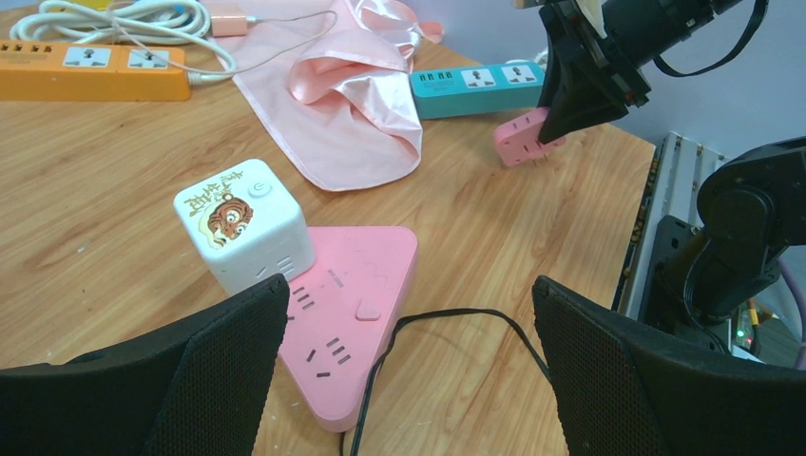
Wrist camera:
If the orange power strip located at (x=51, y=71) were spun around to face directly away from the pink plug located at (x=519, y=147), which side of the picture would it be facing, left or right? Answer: left
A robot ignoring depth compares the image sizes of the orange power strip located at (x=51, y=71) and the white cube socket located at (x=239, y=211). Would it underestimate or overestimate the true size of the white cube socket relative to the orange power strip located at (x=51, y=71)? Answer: overestimate
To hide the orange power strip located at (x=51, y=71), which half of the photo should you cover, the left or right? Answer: left
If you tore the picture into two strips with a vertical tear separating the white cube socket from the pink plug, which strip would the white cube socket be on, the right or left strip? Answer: left
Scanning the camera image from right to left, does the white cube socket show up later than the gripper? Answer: yes
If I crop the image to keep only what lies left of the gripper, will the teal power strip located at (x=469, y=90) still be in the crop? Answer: no
